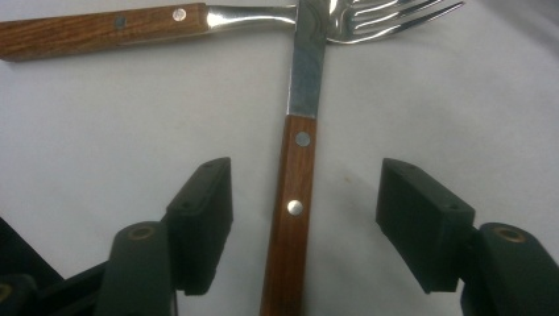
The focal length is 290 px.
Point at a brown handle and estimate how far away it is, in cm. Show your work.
Pixel: (284, 278)
Endpoints: (273, 215), (309, 219)
Apparent span = sqrt((309 - 273)**2 + (219 - 215)**2) = 36 px
Real span ~ 1.4 cm
Depth = focal length * real span / apparent span = 290 * 1.4 / 36 = 11.3 cm
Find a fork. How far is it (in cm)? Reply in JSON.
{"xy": [45, 37], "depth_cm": 12.7}
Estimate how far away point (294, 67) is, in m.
0.126
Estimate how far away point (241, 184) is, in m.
0.126
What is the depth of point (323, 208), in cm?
12.3
